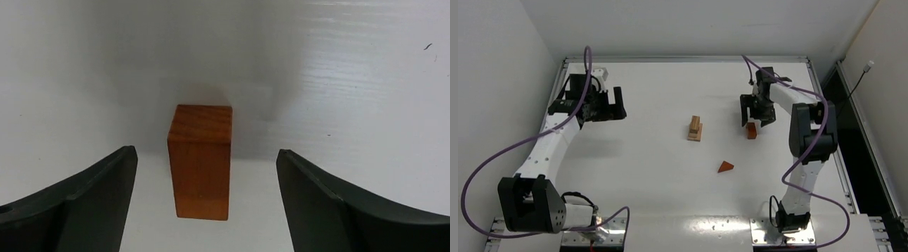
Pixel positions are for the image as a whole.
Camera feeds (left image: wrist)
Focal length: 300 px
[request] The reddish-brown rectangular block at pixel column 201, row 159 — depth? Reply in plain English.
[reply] From the lens, the reddish-brown rectangular block at pixel column 201, row 159 is about 5.6 inches away.
